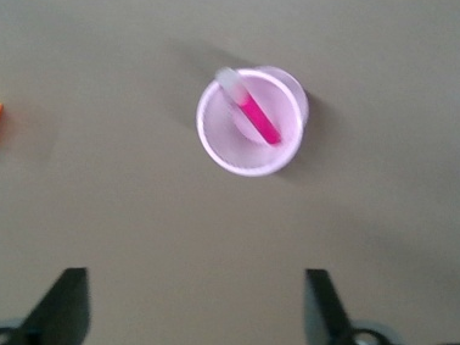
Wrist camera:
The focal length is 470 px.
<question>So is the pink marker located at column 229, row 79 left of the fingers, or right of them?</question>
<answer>right</answer>
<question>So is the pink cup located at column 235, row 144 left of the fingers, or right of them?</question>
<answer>right</answer>
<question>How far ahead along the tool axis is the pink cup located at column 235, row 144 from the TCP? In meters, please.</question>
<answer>0.298 meters</answer>
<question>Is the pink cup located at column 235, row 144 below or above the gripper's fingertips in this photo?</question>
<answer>above</answer>
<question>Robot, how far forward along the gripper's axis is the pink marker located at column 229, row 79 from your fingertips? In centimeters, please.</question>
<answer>23.2 centimeters</answer>
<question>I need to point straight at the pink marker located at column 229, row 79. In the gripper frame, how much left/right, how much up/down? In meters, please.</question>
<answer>right: 0.013 meters, then up: 0.082 meters</answer>
